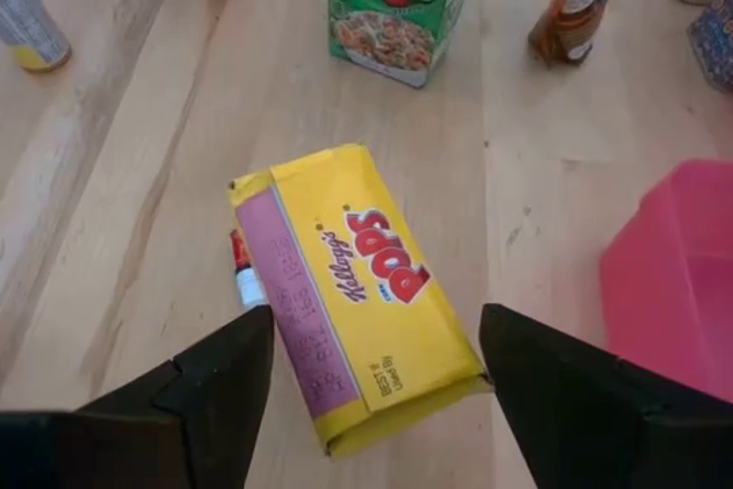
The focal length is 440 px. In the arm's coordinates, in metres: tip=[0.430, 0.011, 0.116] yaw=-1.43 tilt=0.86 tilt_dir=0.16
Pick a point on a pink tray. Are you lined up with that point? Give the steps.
Pink tray: pixel (682, 264)
Where the gripper would land if lowered vertically: (376, 323)
Error right in the picture ~ 0.120 m
Error up in the picture ~ 0.039 m
Picture right, in the arm's axes = (cos(yaw), sin(yaw)) = (cos(-1.43), sin(-1.43)) = (0.140, -0.990)
Picture up, in the arm's axes = (-sin(yaw), cos(yaw)) = (0.990, 0.140)
Move = error right * picture right + error up * picture up = 0.120 * (0.140, -0.990) + 0.039 * (0.990, 0.140) = (0.055, -0.113) m
New position = tip + move = (0.430, 0.011) + (0.055, -0.113) = (0.485, -0.102) m
Length of the move = sqrt(0.055**2 + (-0.113)**2) = 0.126 m
Lined up (within 0.02 m)? 0.126 >= 0.02, so no
